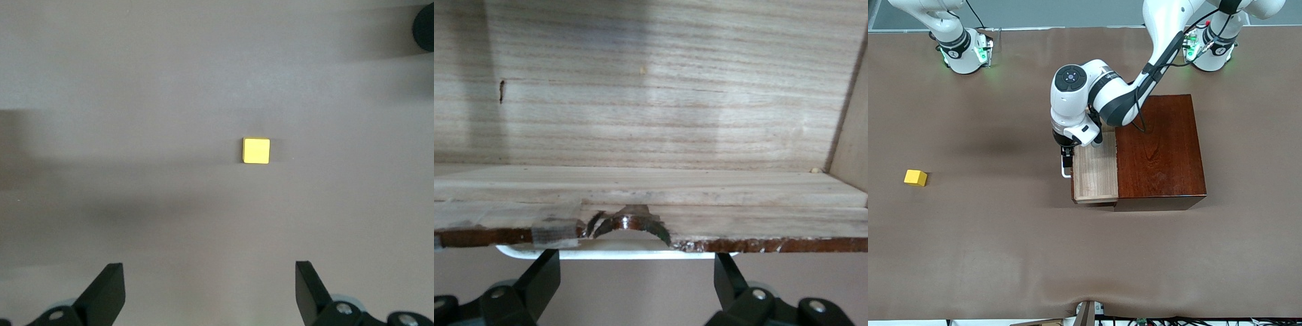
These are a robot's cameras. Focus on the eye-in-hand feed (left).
### Is the block near (256,150) leftward or rightward of the gripper?
right

### How far does the arm still need to advance before the fingertips are even with the block near (256,150)?
432 mm

